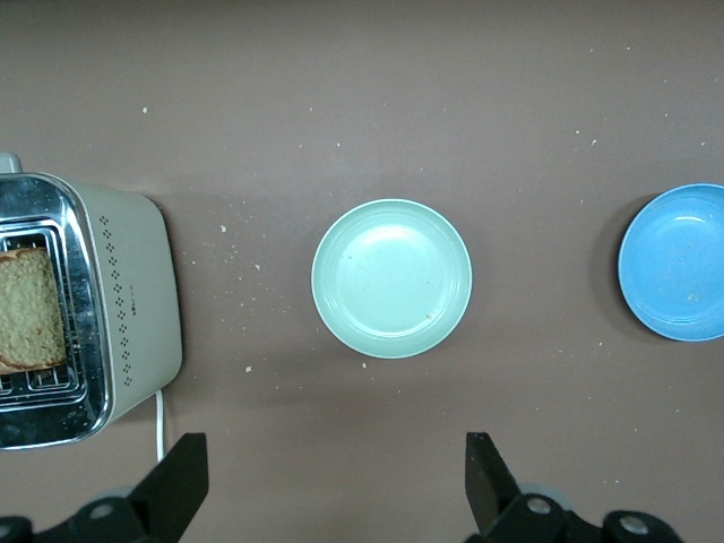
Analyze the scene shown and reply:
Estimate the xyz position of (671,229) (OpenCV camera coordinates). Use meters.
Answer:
(0.391, -0.060, 0.555)

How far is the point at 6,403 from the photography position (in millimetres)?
389

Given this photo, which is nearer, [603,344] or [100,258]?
[100,258]

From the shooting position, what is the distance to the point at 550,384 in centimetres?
57.6

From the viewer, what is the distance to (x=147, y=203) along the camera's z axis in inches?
20.56

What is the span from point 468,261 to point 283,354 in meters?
0.265

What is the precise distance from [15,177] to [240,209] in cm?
23.1

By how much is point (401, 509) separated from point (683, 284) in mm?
473

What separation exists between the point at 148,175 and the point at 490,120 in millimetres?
439

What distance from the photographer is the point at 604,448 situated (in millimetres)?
582

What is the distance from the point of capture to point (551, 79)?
549mm

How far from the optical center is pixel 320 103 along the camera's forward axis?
0.549 m

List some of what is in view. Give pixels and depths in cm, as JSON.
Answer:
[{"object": "blue plate", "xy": [675, 261], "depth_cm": 55.7}, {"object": "mint-green plate", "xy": [391, 278], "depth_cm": 56.0}, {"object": "beige toaster", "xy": [126, 307], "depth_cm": 42.8}]

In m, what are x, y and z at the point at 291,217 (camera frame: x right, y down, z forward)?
(-0.095, -0.074, 0.559)

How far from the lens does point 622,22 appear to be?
544mm

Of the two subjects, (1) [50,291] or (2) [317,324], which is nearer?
(1) [50,291]

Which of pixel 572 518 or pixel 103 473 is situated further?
pixel 103 473

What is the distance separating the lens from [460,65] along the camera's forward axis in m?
0.546
